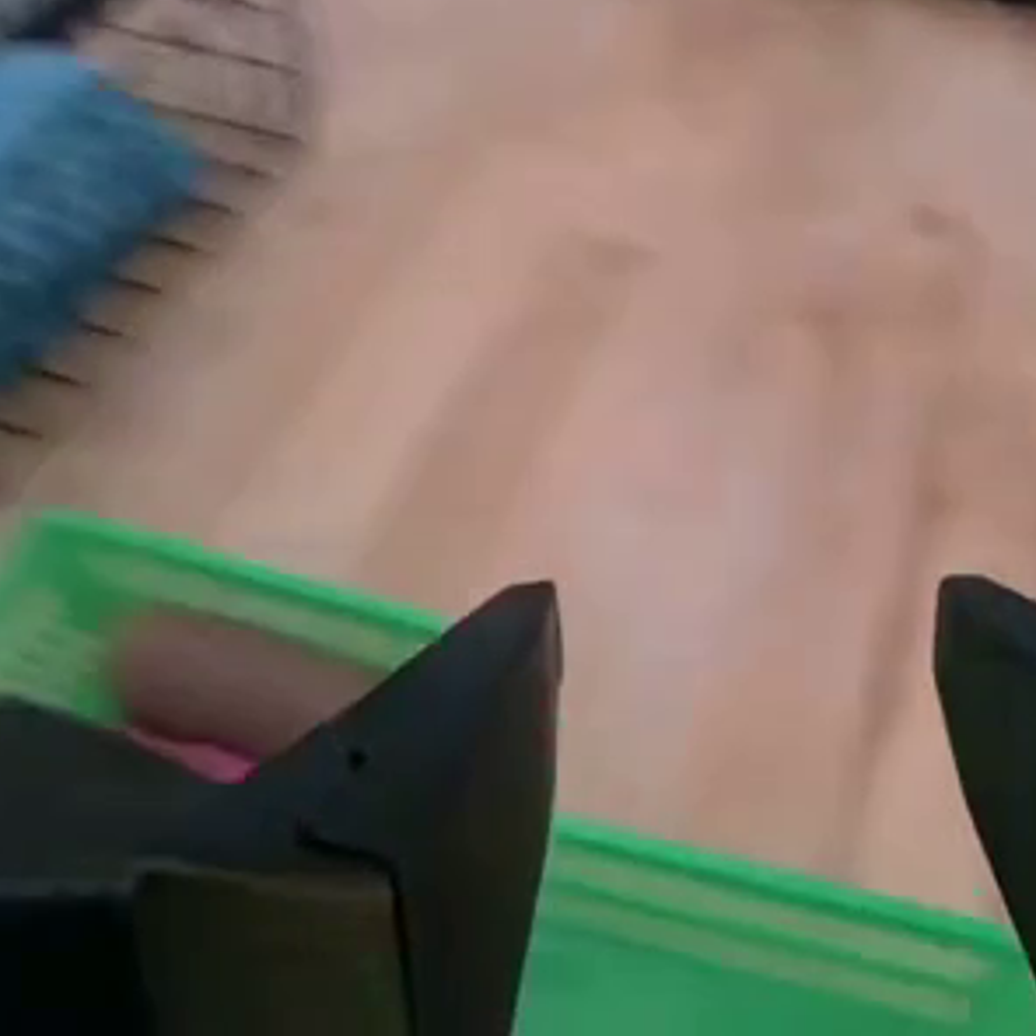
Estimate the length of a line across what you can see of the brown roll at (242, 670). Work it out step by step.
True size ~ 3.3 cm
Edges: (220, 743), (256, 630)
Size in pixels = sqrt((256 - 220)**2 + (743 - 630)**2) = 119 px
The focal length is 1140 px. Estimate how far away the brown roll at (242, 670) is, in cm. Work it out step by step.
Depth = focal length * true size / size in pixels = 1140 * 3.3 / 119 = 31.6 cm
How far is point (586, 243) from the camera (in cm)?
52.0
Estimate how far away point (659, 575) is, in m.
0.409
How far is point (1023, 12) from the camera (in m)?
0.671
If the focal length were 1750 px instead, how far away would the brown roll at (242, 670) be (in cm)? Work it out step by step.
Depth = focal length * true size / size in pixels = 1750 * 3.3 / 119 = 48.5 cm
